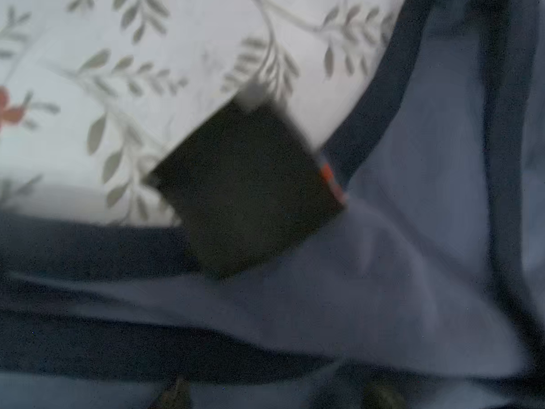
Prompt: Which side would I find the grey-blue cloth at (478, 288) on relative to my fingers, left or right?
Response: To bring the tool in line with the grey-blue cloth at (478, 288), nudge it right.

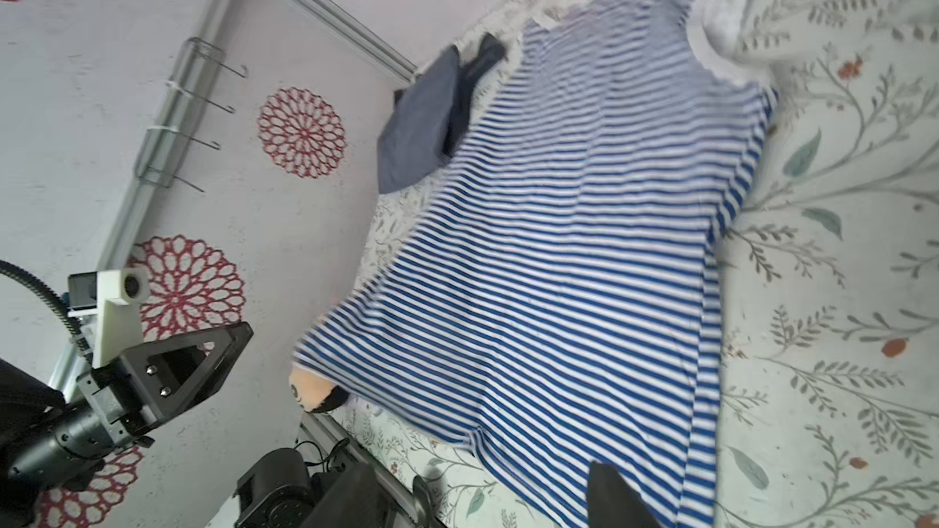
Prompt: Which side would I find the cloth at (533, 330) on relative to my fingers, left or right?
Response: To bring the tool in line with the cloth at (533, 330), nudge it right.

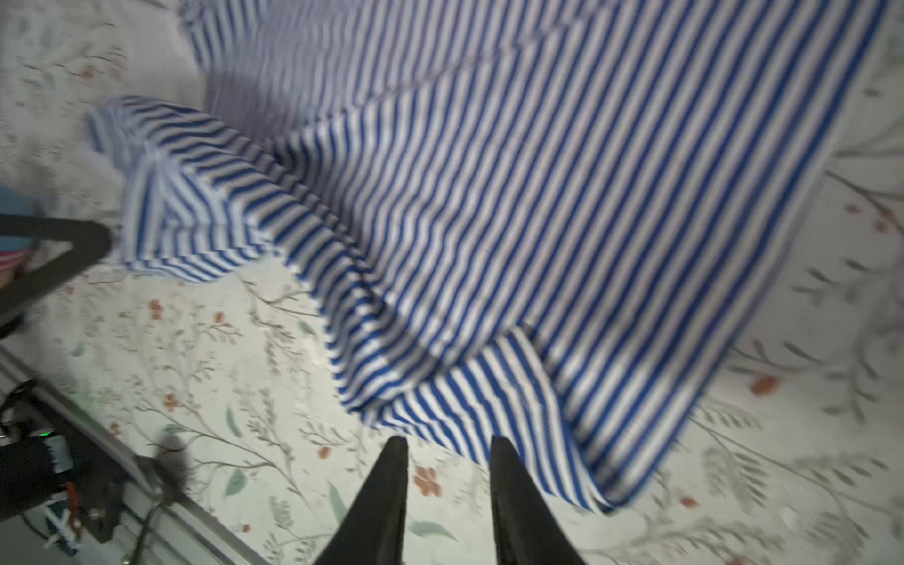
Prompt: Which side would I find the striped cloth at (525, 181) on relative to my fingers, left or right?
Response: To bring the tool in line with the striped cloth at (525, 181), nudge it right.

